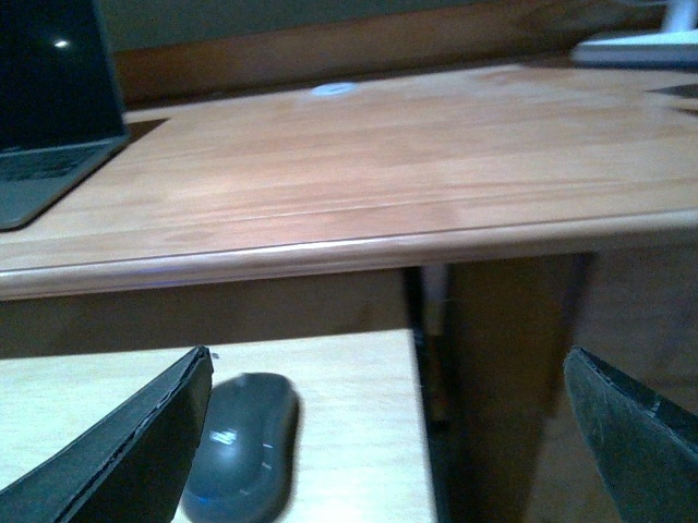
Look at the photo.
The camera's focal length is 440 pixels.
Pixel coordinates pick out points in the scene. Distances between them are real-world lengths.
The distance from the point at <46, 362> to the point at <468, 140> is 40.7cm.
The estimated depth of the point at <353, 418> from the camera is 25.8cm.
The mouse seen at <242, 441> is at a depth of 21.7cm.
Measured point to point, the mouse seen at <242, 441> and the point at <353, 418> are 7.0cm apart.
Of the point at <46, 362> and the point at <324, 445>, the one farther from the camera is the point at <46, 362>.
